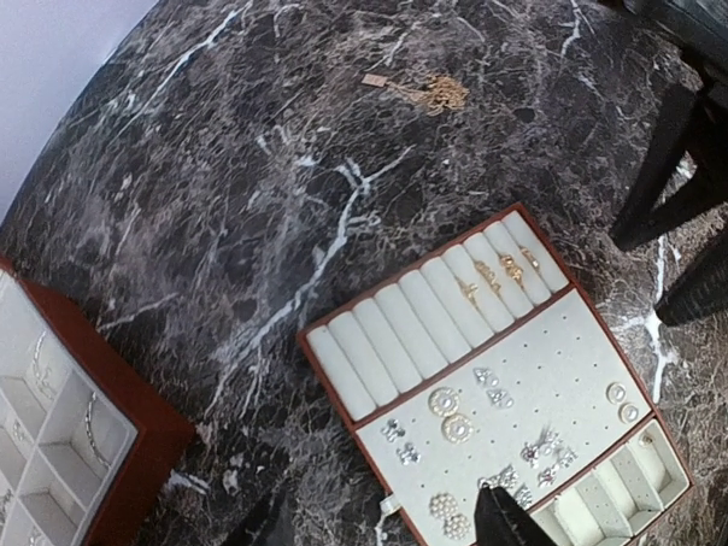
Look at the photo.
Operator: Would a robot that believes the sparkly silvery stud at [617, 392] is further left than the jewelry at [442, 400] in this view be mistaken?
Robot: yes
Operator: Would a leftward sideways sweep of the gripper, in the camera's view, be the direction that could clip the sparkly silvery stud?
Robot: no
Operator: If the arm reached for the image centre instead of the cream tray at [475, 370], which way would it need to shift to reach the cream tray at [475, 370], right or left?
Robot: right
